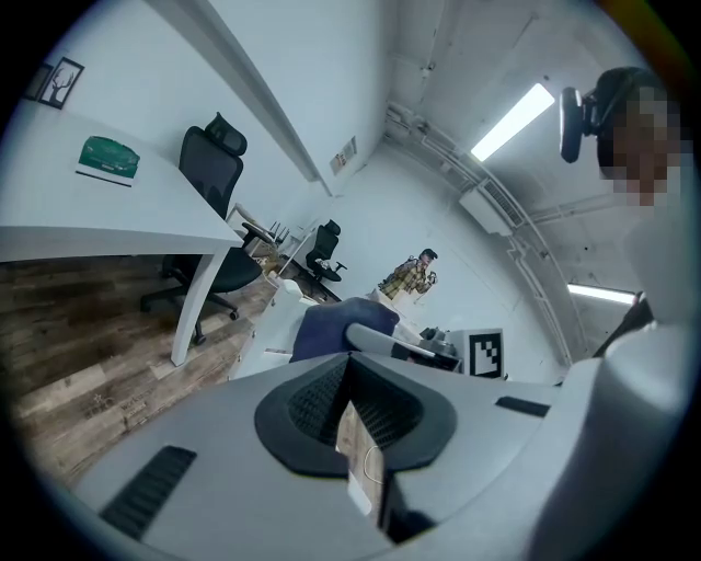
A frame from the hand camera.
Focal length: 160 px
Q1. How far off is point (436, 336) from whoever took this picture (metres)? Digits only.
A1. 0.200

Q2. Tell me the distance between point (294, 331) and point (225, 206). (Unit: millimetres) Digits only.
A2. 1177

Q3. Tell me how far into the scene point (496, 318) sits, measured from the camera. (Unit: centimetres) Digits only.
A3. 268.9

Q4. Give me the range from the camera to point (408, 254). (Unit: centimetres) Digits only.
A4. 277.9

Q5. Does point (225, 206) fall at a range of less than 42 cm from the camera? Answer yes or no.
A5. No

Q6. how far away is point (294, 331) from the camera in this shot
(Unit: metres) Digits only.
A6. 0.253

